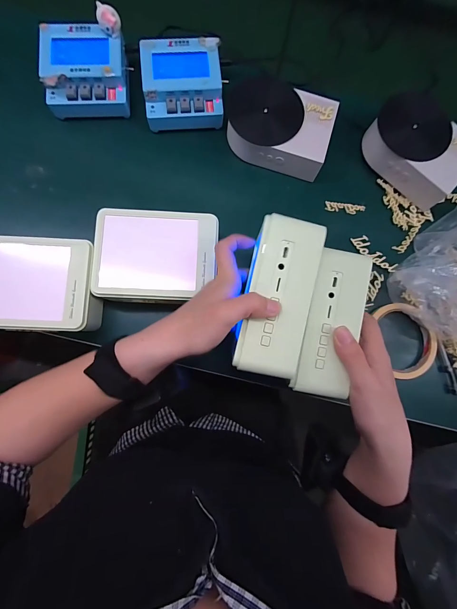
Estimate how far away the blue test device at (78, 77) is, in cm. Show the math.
Edges: (83, 23), (83, 118)
Physical size ≈ 12.6 cm
Apparent size = 118 - 23 = 95 px
Focal length ≈ 280 px
Depth = focal length · physical size / apparent size = 280 · 12.6 / 95 = 37.1 cm
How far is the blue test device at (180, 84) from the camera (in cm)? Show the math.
Edges: (180, 38), (180, 130)
Physical size ≈ 12.4 cm
Apparent size = 130 - 38 = 92 px
Depth = focal length · physical size / apparent size = 280 · 12.4 / 92 = 37.7 cm
